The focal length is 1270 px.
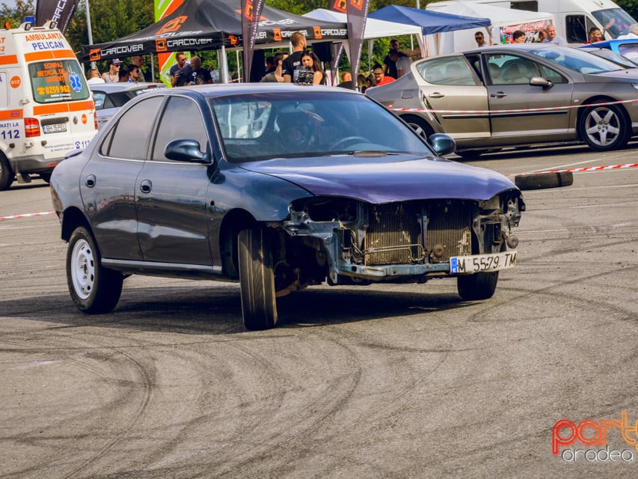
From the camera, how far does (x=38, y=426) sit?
583 centimetres

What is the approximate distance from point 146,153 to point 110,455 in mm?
4110

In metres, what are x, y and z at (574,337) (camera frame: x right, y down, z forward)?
(1.38, 0.53, 6.87)

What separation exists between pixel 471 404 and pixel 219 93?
3.94m

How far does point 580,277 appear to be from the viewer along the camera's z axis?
356 inches

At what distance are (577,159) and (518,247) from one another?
324 inches

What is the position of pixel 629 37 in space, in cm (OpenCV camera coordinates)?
(636, -413, 2601)

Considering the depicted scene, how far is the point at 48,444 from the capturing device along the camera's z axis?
5.48 meters

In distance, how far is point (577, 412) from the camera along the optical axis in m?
5.27

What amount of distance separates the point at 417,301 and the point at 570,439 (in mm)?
3854

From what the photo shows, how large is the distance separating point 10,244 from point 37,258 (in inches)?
65.6

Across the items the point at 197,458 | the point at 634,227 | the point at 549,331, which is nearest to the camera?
the point at 197,458

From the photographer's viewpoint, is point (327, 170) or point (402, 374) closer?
point (402, 374)

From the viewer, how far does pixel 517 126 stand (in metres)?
19.6

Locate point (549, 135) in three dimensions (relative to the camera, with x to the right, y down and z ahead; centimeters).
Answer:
(354, -159, 1947)

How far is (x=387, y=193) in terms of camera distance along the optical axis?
745 cm

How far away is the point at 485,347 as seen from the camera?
6.79 m

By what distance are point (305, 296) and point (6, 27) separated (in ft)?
52.2

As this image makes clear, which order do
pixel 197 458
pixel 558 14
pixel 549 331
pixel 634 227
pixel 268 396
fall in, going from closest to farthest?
pixel 197 458 < pixel 268 396 < pixel 549 331 < pixel 634 227 < pixel 558 14

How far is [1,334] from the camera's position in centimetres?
854

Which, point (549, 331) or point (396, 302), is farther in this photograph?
point (396, 302)

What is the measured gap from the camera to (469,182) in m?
7.81

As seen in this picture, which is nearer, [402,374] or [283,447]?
[283,447]
